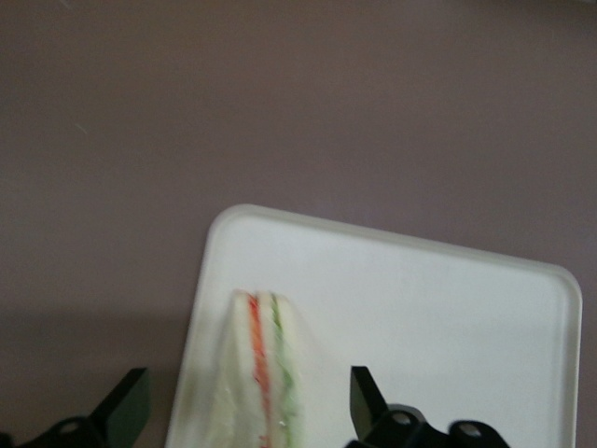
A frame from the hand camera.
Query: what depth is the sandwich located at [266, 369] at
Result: 31.4 cm
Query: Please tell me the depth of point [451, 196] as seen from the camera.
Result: 37.1 cm
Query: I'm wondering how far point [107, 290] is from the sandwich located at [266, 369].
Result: 15.2 cm
